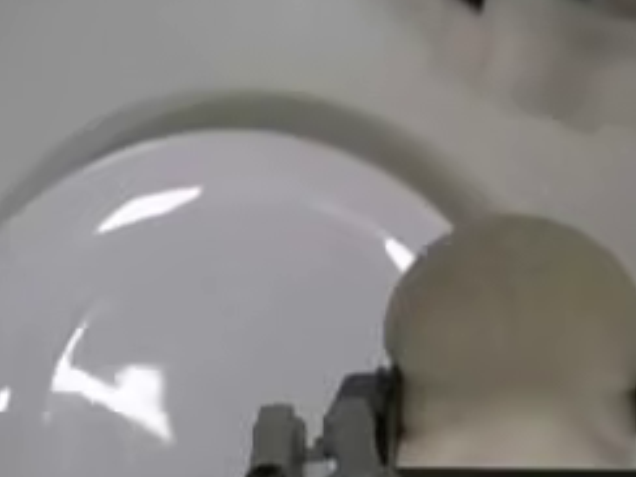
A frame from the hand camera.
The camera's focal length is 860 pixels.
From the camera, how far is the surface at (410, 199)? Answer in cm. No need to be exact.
45 cm

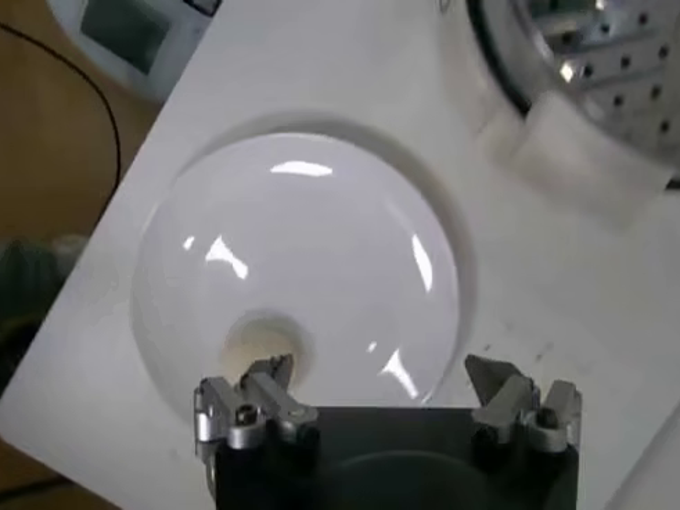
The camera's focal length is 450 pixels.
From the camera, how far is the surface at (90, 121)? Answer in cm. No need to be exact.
122 cm

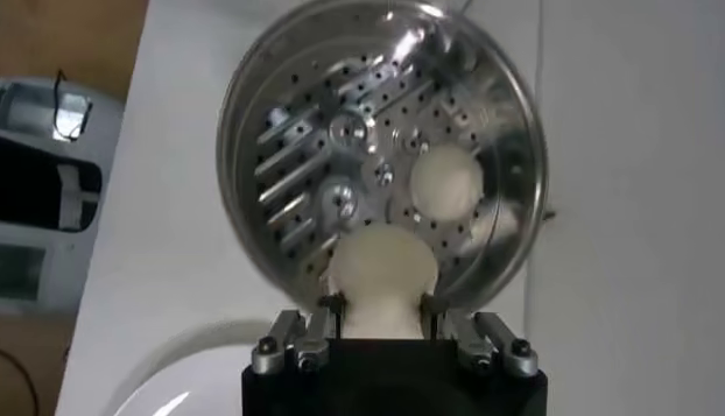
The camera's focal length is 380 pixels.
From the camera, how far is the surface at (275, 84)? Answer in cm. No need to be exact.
38 cm

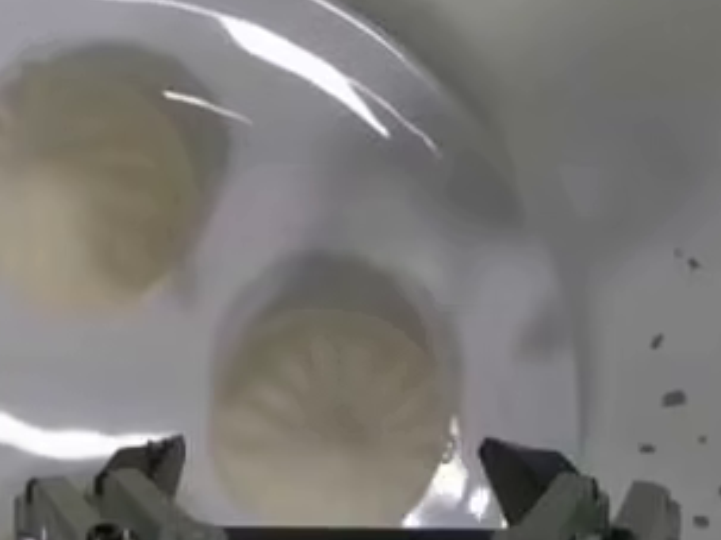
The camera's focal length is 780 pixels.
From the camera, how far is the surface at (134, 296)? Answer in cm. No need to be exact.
24 cm

